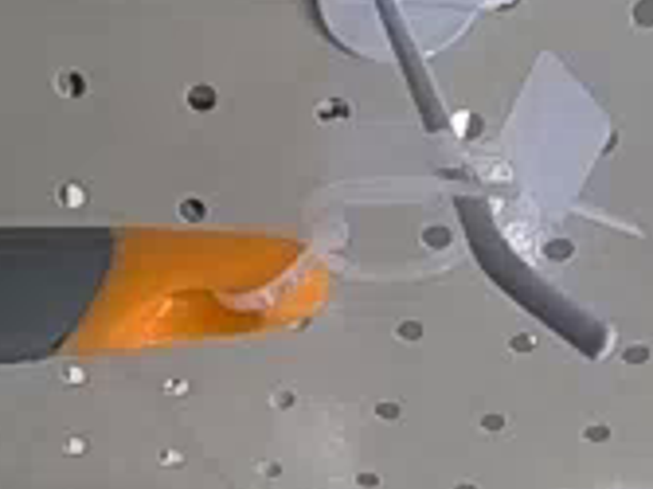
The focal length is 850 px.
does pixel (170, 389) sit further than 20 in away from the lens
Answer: No.
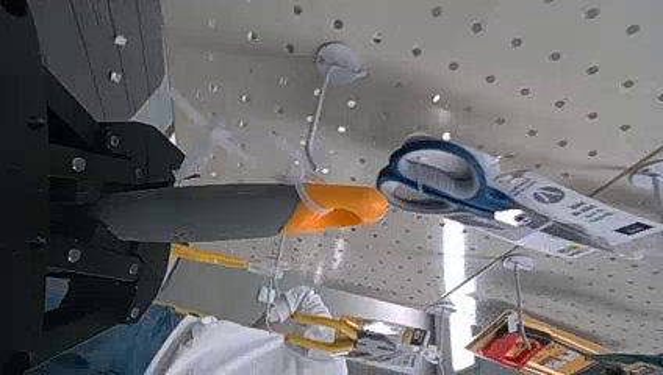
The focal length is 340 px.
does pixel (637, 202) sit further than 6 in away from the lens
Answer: Yes.
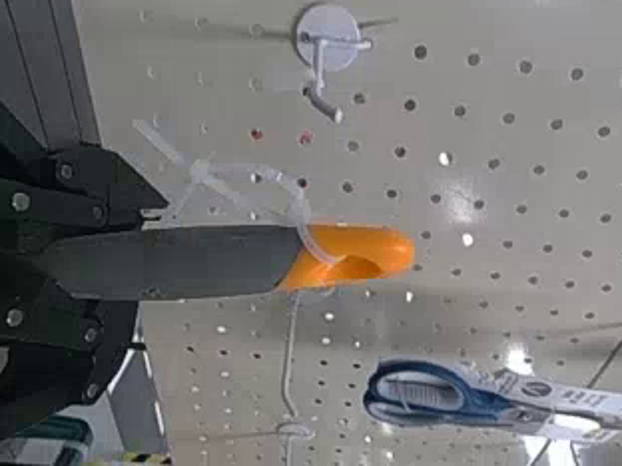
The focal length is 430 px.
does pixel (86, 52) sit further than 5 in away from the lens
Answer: Yes.
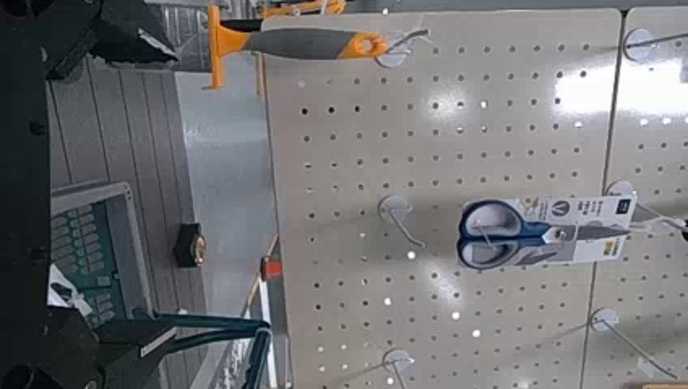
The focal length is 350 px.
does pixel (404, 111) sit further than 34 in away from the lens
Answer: No.
